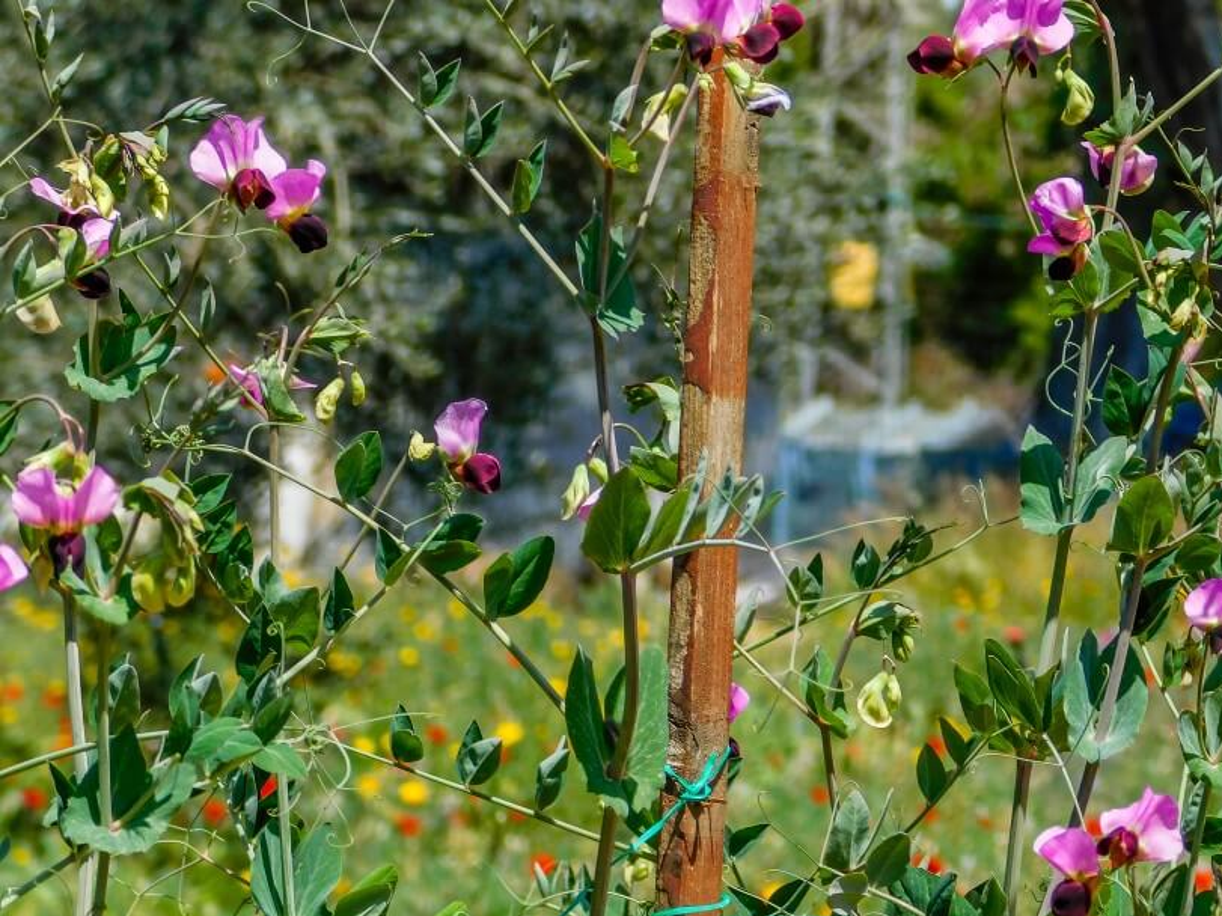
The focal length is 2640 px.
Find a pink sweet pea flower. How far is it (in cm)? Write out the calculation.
Pixel: (64, 500)
Edge pixels: (11, 500), (116, 499)
Apparent span = sqrt((116 - 11)^2 + (500 - 499)^2) = 105 px
True span: about 3.2 cm
Distance = focal length * true span / apparent span = 2640 * 3.2 / 105 = 80.5 cm
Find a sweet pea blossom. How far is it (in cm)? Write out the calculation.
Pixel: (1063, 226)
Edge pixels: (1058, 178), (1064, 279)
Apparent span = sqrt((1064 - 1058)^2 + (279 - 178)^2) = 101 px
True span: about 3.4 cm
Distance = focal length * true span / apparent span = 2640 * 3.4 / 101 = 88.9 cm
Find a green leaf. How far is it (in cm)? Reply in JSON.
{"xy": [306, 883], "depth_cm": 88.5}
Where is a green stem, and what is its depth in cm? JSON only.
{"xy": [287, 811], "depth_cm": 87.8}
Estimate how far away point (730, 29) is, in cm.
87.0
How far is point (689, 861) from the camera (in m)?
0.901
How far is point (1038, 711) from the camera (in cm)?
89.9
